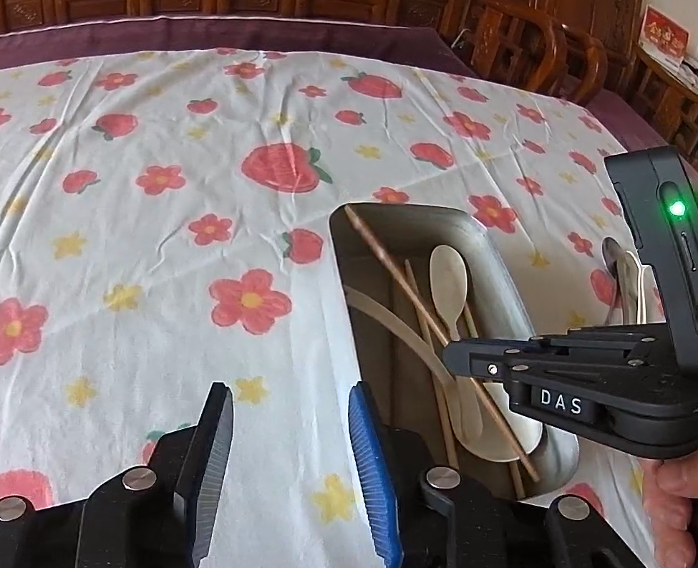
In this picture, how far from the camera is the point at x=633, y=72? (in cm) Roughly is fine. About 128 centimeters
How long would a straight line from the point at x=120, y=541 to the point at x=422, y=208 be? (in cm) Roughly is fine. About 29 centimeters
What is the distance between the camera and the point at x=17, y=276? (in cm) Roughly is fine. About 26 centimeters
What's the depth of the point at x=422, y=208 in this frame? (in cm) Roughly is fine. About 31 centimeters
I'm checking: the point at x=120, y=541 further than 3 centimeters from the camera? Yes
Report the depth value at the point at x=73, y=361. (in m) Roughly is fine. About 0.23 meters
